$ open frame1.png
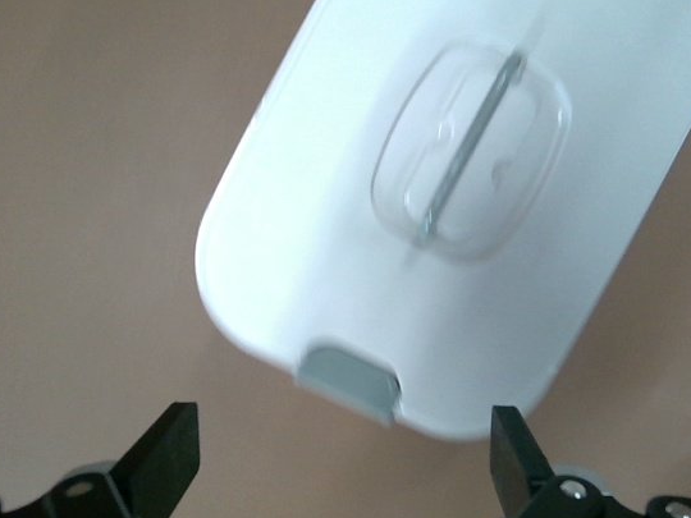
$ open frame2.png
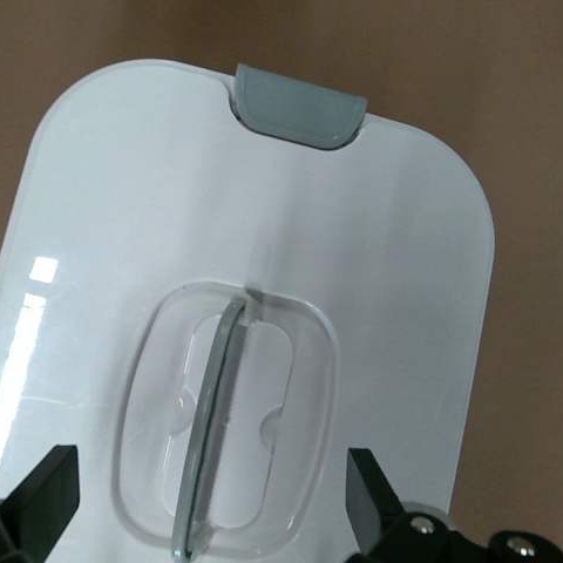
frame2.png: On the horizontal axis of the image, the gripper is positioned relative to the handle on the right.
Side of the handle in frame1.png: right.
